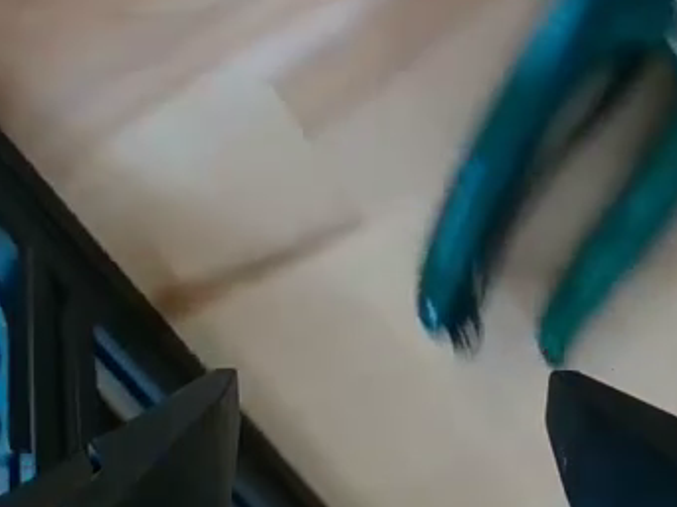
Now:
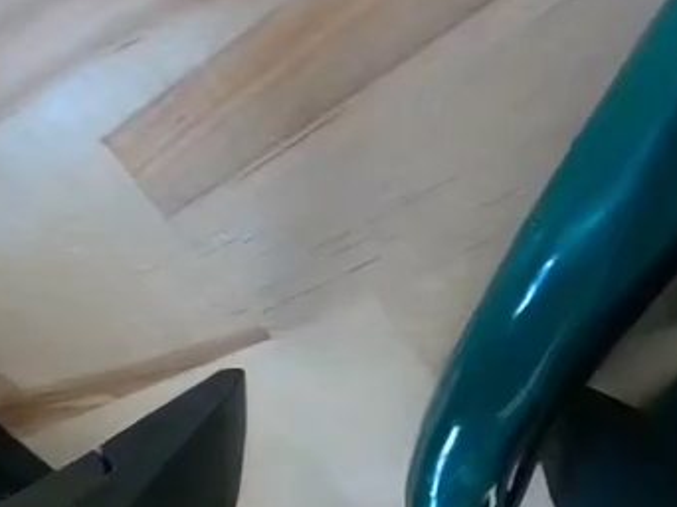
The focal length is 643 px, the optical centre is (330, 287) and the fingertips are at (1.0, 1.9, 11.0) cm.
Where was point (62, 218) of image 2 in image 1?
[236, 139]
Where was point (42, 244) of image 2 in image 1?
[219, 160]
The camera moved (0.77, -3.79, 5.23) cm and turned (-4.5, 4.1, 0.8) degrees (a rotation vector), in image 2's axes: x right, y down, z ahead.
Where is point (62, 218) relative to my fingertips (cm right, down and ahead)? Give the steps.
In image 1: (236, 139)
Lens distortion: small
With the camera's turn undone = (236, 139) rotated by (4.5, -4.1, -0.8) degrees = (183, 84)
Disparity in y = 84 − 218 = -134 px
Pixels from centre = 84 − 287 = -203 px
Depth = (focal length × move down − pixels from centre × move ahead) ÷ disparity = (643 × (-3.79) − (-203) × 5.23) ÷ (-134) = (-2436.97 − (-1061.69)) ÷ (-134) = -1375.28 ÷ (-134) = 10.3 cm
Right of the camera = (x − centre x) × depth ÷ focal length = (62 − 330) × 10.3 ÷ 643 = -4.3 cm
Down from the camera = (y − centre y) × depth ÷ focal length = (218 − 287) × 10.3 ÷ 643 = -1.1 cm
Offset = (right, down, depth) − fingertips = (-4.3, -1.1, 10.3) − (1.0, 1.9, 11.0) = (-5.3, -3.0, -0.7) cm
Would closing now pinch that exact spot? no
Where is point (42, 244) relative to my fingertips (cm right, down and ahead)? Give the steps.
In image 1: (219, 160)
Lens distortion: small
With the camera's turn undone = (219, 160) rotated by (4.5, -4.1, -0.8) degrees = (166, 106)
Disparity in y = 106 − 244 = -138 px
Pixels from centre = 106 − 287 = -181 px
Depth = (focal length × move down − pixels from centre × move ahead) ÷ disparity = (643 × (-3.79) − (-181) × 5.23) ÷ (-138) = (-2436.97 − (-946.63)) ÷ (-138) = -1490.34 ÷ (-138) = 10.8 cm
Right of the camera = (x − centre x) × depth ÷ focal length = (42 − 330) × 10.8 ÷ 643 = -4.8 cm
Down from the camera = (y − centre y) × depth ÷ focal length = (244 − 287) × 10.8 ÷ 643 = -0.7 cm
Offset = (right, down, depth) − fingertips = (-4.8, -0.7, 10.8) − (1.0, 1.9, 11.0) = (-5.8, -2.6, -0.2) cm
Would closing now pinch that exact spot? no
